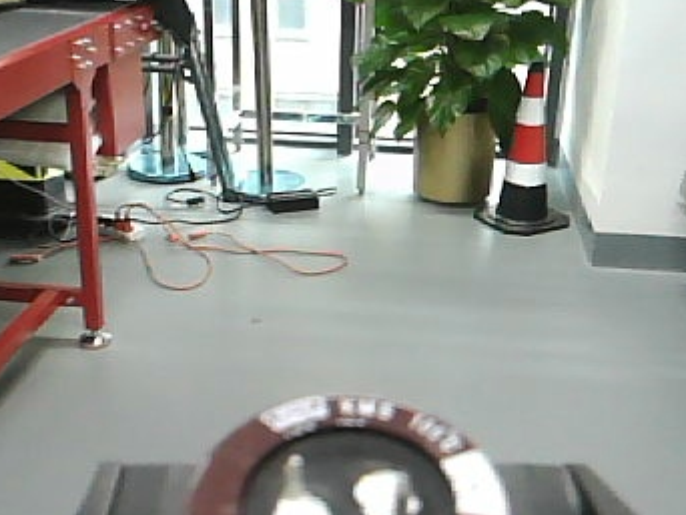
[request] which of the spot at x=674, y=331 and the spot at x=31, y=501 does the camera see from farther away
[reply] the spot at x=674, y=331
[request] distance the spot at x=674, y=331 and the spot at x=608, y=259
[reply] 52 cm
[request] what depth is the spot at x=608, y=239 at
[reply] 301 cm
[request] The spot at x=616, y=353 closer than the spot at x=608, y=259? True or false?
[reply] true
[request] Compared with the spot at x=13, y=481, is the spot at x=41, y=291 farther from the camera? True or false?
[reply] true
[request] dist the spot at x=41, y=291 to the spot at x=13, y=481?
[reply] 63 cm
